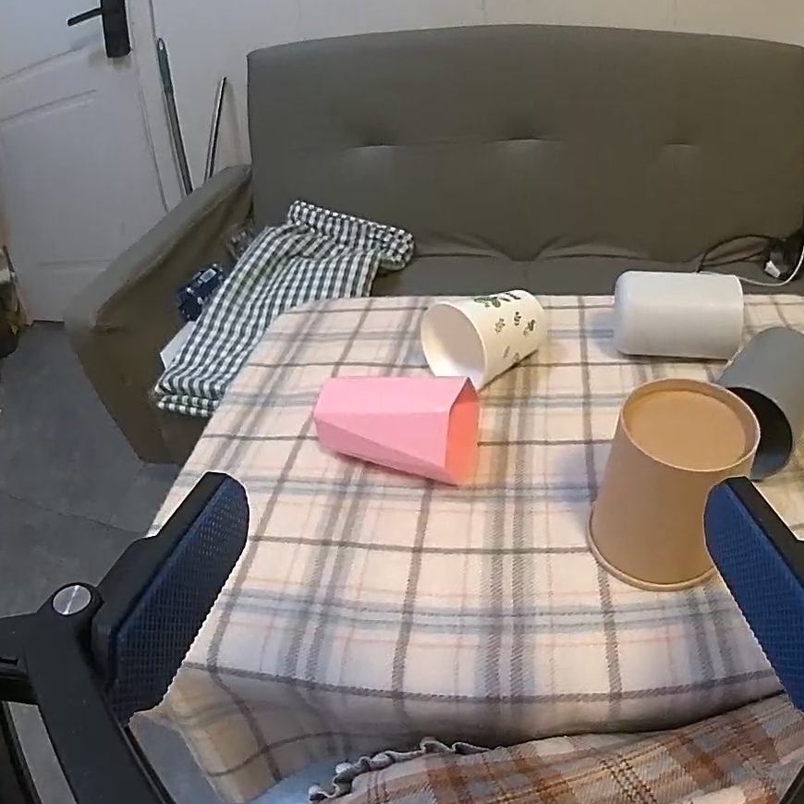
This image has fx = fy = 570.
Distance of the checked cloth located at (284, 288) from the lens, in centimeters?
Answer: about 91.2 centimeters
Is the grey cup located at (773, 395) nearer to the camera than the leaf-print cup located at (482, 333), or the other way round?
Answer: the grey cup
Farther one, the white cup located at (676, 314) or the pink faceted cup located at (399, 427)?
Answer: the white cup
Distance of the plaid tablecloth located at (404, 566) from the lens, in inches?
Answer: about 11.7 inches
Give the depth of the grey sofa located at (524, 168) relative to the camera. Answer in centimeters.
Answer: about 105.3 centimeters
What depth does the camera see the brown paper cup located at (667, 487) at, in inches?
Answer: about 9.6 inches
